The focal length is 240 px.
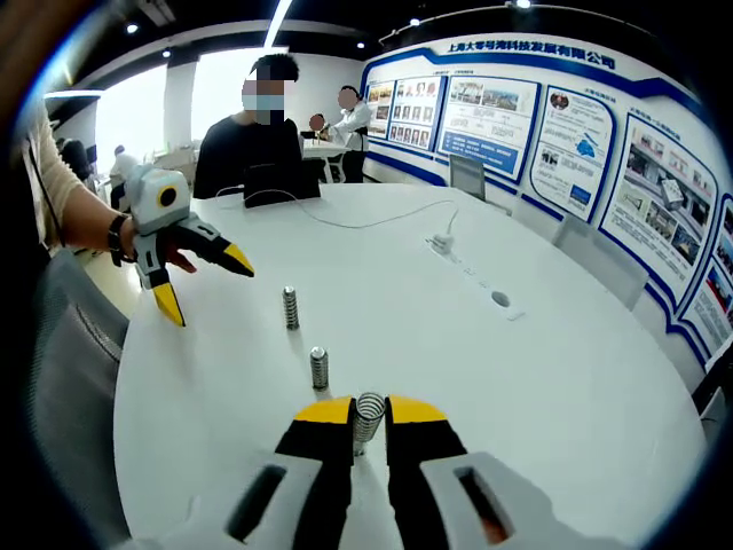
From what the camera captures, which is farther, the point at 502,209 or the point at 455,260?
the point at 502,209

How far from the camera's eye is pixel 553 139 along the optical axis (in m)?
1.262

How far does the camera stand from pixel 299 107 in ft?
10.918

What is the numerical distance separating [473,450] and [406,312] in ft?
0.659

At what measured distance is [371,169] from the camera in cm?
387.4

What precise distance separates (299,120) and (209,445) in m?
4.681

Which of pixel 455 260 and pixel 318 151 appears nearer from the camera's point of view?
pixel 455 260

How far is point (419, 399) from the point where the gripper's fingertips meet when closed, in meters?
0.122

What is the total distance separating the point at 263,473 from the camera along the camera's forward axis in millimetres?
45

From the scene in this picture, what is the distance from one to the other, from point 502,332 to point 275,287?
0.341 metres

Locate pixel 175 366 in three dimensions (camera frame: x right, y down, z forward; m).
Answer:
(-0.221, 0.094, 0.196)

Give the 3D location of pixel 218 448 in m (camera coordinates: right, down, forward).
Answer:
(-0.135, 0.146, 0.144)

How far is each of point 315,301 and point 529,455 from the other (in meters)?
0.329

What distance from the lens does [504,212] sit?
73.23 inches

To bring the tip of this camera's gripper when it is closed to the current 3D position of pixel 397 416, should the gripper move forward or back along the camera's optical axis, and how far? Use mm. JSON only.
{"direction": "back", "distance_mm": 41}

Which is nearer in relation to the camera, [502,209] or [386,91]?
[502,209]

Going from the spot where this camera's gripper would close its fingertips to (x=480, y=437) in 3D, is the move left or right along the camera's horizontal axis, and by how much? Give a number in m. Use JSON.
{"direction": "right", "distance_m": 0.106}

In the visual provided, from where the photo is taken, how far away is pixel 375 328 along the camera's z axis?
29.8 cm

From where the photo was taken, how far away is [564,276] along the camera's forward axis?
0.519m

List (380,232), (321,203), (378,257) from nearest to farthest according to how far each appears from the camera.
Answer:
(378,257)
(380,232)
(321,203)

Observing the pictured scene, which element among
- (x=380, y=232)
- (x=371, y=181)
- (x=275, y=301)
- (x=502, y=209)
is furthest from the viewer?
(x=371, y=181)

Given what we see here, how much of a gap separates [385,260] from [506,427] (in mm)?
330

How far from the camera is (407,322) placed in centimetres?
31.3

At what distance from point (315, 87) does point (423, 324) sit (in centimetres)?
470.6

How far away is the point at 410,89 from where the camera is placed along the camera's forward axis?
8.211ft

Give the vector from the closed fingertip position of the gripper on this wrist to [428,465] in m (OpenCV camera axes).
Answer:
(0.012, -0.011, -0.073)

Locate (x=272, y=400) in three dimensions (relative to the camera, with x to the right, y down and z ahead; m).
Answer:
(-0.095, 0.112, 0.199)
